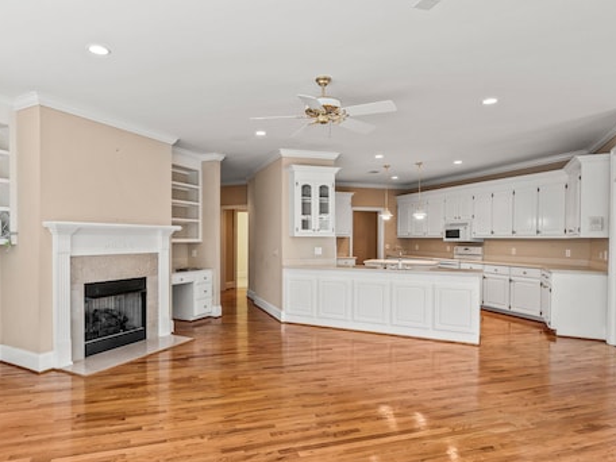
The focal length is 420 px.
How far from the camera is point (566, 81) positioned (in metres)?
4.02

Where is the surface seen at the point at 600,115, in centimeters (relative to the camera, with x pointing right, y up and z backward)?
(328, 130, -513)

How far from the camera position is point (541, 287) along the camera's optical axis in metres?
6.91

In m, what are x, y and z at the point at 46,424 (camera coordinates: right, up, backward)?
(-1.92, -1.42, -2.83)

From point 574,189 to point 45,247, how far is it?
23.8 ft

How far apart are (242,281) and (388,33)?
9.62 meters

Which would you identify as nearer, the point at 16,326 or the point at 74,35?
the point at 74,35

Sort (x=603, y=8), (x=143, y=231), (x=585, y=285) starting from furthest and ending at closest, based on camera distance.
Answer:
(x=585, y=285)
(x=143, y=231)
(x=603, y=8)

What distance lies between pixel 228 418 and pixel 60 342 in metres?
2.25

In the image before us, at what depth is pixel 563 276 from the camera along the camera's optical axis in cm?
615

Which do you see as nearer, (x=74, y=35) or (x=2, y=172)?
(x=74, y=35)

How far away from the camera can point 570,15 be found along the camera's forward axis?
9.28ft

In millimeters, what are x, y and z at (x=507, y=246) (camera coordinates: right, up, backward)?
(3697, -306, -8245)

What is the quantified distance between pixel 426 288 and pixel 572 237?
2.80 metres

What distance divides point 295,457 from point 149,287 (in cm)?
343

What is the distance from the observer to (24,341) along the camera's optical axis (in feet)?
13.2

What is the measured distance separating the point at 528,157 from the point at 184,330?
6.33 m

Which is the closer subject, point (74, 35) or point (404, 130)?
point (74, 35)

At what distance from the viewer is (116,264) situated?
15.7 ft

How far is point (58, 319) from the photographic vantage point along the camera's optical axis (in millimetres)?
4079

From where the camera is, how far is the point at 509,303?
293 inches

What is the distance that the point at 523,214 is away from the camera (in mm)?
7630

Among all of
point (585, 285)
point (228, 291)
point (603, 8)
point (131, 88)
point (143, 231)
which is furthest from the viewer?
point (228, 291)
